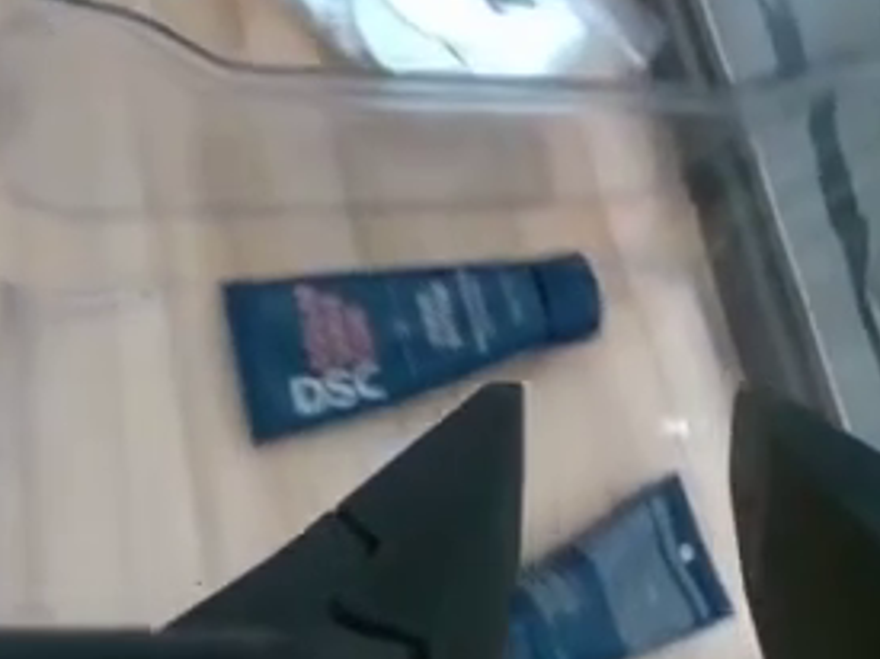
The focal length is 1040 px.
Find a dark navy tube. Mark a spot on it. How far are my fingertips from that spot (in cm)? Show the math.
Where the fingertips would meet: pixel (651, 423), depth: about 10.9 cm
Dark navy tube: pixel (350, 337), depth: about 28.5 cm
Forward = object depth - fingertip depth = 28.5 - 10.9 = 17.6 cm
Right of the fingertips: about -6.5 cm
Down from the fingertips: about 0.6 cm
Straight-line distance = sqrt(forward^2 + right^2 + down^2) = sqrt(17.6^2 + (-6.5)^2 + 0.6^2) = 18.8 cm
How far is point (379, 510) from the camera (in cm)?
7.4
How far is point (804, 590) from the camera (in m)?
0.084
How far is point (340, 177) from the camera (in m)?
0.318
